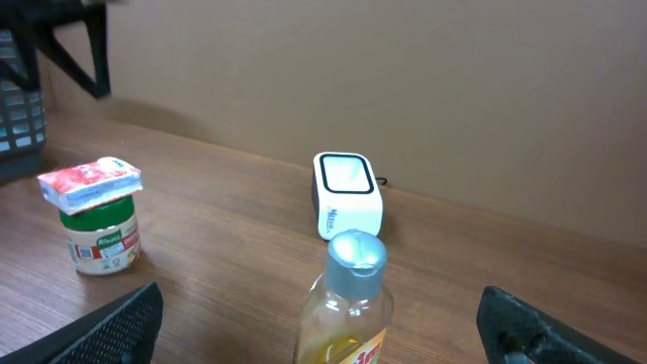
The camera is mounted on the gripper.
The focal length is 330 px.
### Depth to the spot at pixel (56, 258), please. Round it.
about 14 in

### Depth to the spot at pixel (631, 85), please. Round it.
about 18 in

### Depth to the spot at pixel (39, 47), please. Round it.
about 9 in

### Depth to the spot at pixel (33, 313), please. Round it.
about 12 in

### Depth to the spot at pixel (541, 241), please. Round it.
about 20 in

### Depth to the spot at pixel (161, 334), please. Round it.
about 12 in

